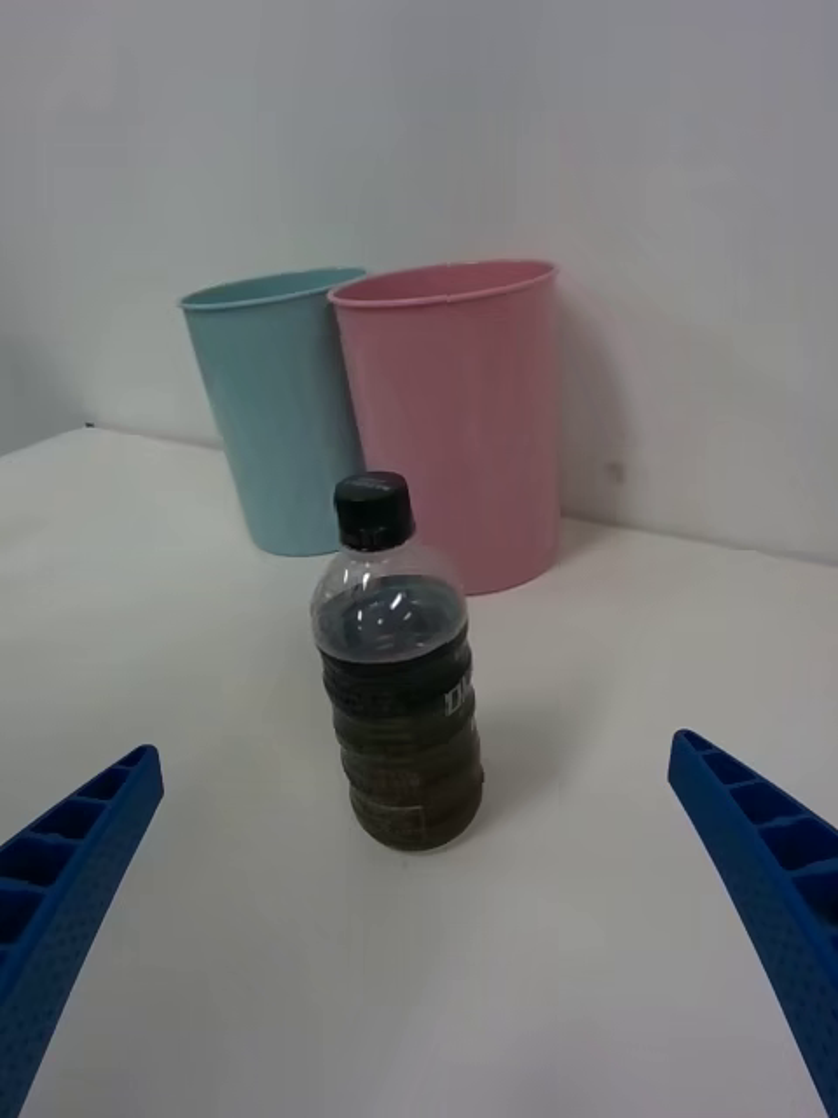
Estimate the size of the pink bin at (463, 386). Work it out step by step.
Physical size ≈ 23.4 cm
Opposite edges: (443, 266), (445, 553)
Size in pixels = √((445 - 443)² + (553 - 266)²) = 287 px
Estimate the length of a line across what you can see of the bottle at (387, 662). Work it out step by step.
Physical size ≈ 6.4 cm
Opposite edges: (324, 675), (468, 646)
Size in pixels = √((468 - 324)² + (675 - 646)²) = 147 px
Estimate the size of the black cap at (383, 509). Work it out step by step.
Physical size ≈ 2.8 cm
Opposite edges: (338, 517), (409, 505)
Size in pixels = √((409 - 338)² + (517 - 505)²) = 72 px
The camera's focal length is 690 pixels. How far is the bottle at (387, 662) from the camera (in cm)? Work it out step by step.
Depth = focal length × physical size / size in pixels = 690 × 6.4 / 147 = 30.0 cm
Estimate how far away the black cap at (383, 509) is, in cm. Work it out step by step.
Depth = focal length × physical size / size in pixels = 690 × 2.8 / 72 = 26.8 cm
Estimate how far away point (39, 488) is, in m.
0.868
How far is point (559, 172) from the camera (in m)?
0.494
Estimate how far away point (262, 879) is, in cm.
33.7
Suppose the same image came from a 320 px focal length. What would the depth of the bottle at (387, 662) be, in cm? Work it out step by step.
Depth = focal length × physical size / size in pixels = 320 × 6.4 / 147 = 13.9 cm
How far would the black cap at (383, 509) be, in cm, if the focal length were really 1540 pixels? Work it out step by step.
Depth = focal length × physical size / size in pixels = 1540 × 2.8 / 72 = 59.9 cm
